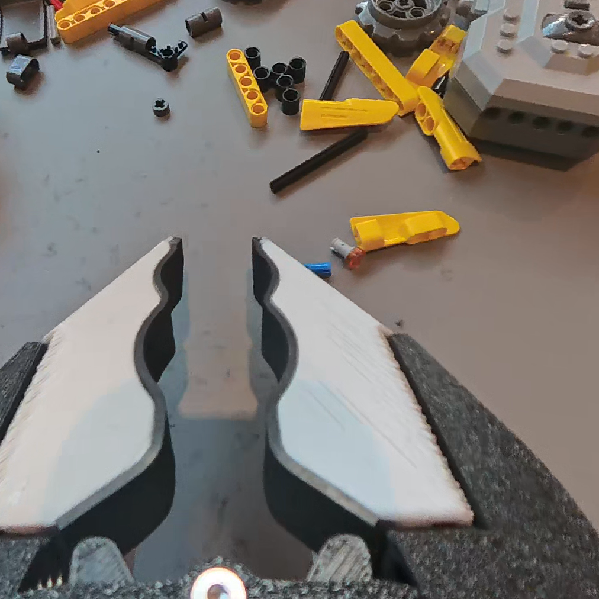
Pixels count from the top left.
distance camera the grey hub block at (x=564, y=50)
Answer in centimetres. Return JSON. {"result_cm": 17.4}
Does the bare grey table at (x=576, y=339) or the point at (x=391, y=431) sit farther from the camera? Return JSON. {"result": "bare grey table at (x=576, y=339)"}
Next, the distance between the grey hub block at (x=564, y=50) and the bare grey table at (x=576, y=339). Answer in centimetres. Return JSON. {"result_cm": 9.6}
Estimate depth: the point at (x=102, y=143). Answer in centimetres. Return JSON. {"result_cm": 19.4}
Estimate the camera's range to the point at (x=440, y=126). Answer in centimetres. Return JSON. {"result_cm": 19.9}
